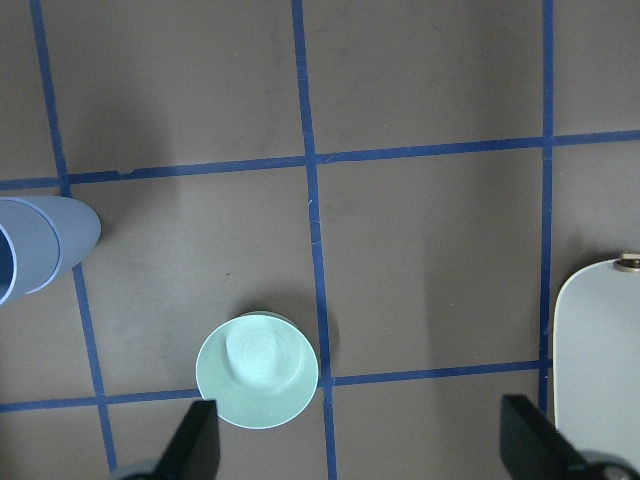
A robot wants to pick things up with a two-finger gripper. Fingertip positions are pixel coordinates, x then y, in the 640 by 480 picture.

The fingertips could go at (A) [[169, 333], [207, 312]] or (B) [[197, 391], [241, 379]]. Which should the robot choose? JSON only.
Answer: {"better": "B", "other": "slips"}

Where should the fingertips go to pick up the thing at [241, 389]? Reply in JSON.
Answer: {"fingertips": [[294, 371], [325, 378]]}

